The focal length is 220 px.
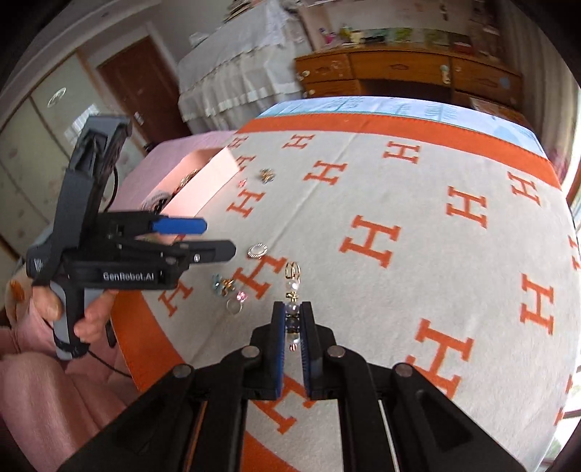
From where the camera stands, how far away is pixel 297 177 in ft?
0.91

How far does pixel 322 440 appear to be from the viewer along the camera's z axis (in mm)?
107

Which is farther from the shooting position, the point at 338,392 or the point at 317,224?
the point at 317,224

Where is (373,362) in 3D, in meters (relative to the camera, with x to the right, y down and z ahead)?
(0.056, 0.076, 0.130)

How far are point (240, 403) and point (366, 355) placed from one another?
107 mm

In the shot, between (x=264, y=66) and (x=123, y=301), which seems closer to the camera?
(x=123, y=301)

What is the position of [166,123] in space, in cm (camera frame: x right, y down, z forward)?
(-180.9, -182.3, 245.6)

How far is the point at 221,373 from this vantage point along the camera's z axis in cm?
6.6

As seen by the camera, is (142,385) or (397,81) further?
(397,81)

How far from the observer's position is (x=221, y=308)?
0.20 m

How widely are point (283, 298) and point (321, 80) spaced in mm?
1250

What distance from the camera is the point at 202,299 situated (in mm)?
216

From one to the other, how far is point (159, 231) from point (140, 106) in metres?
3.33

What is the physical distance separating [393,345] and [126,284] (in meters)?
0.18

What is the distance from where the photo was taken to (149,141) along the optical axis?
2386 mm

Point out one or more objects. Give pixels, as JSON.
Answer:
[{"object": "beaded pin", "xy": [292, 287]}]

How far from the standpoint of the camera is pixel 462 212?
6.48 inches

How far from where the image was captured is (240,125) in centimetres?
147.4
